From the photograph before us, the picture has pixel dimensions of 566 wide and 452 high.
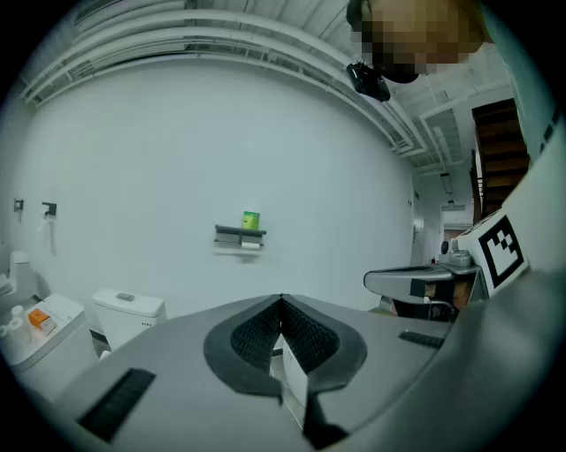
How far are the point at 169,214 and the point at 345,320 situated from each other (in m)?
0.910

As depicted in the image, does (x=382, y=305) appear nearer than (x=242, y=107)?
No

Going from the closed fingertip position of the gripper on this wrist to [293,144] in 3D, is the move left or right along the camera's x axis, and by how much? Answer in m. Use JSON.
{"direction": "right", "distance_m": 0.069}

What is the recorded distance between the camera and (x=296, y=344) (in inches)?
3.02

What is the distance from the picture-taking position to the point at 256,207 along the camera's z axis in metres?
0.833

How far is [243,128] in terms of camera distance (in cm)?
77.6

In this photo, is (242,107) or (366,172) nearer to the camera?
(242,107)

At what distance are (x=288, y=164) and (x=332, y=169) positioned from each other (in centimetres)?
41.4

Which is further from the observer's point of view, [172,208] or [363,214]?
[363,214]

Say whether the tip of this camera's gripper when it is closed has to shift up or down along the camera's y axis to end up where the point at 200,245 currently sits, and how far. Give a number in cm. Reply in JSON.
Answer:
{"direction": "down", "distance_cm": 6.3}

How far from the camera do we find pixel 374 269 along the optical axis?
53.07 inches

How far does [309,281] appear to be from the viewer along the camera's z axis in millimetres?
1002

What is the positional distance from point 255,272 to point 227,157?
2.498ft

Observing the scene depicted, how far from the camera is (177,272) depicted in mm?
657

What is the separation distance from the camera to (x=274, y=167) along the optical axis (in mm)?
871

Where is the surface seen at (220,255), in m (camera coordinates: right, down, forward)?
(-0.379, 0.179, 0.757)

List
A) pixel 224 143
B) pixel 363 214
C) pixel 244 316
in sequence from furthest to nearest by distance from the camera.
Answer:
pixel 363 214 > pixel 224 143 > pixel 244 316

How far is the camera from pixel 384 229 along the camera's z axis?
1398 millimetres

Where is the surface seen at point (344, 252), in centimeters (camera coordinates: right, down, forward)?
(55.6, 23.4, 113.5)

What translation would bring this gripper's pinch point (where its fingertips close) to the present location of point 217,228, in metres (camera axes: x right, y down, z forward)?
(-0.354, -0.043, 0.559)

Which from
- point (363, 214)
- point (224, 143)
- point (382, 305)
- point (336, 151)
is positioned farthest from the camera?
point (382, 305)

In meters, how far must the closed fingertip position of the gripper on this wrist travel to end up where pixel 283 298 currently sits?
0.015

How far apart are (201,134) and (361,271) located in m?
1.808

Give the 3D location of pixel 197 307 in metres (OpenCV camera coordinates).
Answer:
(-0.551, 0.528, 0.696)

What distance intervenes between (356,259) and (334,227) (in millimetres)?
454

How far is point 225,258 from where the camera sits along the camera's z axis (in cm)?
76.8

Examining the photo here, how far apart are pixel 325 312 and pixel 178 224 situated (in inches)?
34.15
